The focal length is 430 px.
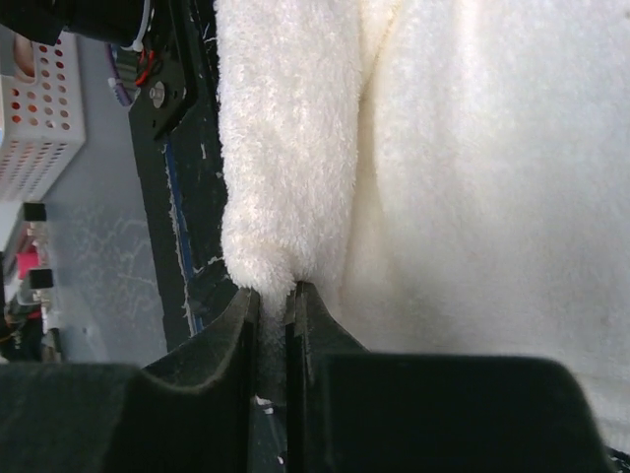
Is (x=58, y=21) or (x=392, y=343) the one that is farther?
(x=58, y=21)

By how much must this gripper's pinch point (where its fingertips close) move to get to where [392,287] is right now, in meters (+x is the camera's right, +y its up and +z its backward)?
(0.044, -0.001, -0.022)

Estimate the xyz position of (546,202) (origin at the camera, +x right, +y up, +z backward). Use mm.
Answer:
(72, 10, -134)

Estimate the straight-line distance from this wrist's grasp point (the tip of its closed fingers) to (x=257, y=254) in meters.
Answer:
0.020

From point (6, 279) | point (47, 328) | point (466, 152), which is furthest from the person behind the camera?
point (6, 279)

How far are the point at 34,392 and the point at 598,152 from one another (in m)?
0.142

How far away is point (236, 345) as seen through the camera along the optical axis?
0.086 meters

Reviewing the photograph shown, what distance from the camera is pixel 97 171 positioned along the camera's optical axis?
1.508 ft

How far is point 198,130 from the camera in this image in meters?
0.295

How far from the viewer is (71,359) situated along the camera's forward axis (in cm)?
56.6

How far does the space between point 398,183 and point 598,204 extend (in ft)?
0.213

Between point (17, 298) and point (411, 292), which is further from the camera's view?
point (17, 298)

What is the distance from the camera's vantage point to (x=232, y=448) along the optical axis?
2.52 inches

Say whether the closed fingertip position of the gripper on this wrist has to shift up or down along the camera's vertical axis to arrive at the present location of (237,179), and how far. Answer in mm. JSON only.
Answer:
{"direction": "up", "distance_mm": 37}

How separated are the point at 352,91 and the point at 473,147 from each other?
1.82 inches

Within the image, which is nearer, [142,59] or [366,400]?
[366,400]

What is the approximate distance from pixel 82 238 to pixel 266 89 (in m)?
0.466

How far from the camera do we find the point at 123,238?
1.316 feet

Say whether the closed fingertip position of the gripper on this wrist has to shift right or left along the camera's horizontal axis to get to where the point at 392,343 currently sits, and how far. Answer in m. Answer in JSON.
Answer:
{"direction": "right", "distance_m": 0.044}

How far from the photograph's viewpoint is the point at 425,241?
0.159 metres

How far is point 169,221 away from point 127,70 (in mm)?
164

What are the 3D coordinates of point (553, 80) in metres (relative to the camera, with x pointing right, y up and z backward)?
(0.072, 0.047, -0.131)

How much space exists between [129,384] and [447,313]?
14.1cm

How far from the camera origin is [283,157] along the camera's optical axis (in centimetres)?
13.8

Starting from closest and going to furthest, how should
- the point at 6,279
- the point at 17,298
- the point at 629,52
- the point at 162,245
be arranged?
the point at 629,52
the point at 162,245
the point at 17,298
the point at 6,279

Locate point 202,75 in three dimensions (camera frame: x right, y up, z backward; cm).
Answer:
(-7.7, 11.0, -29.0)

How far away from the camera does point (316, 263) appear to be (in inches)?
5.65
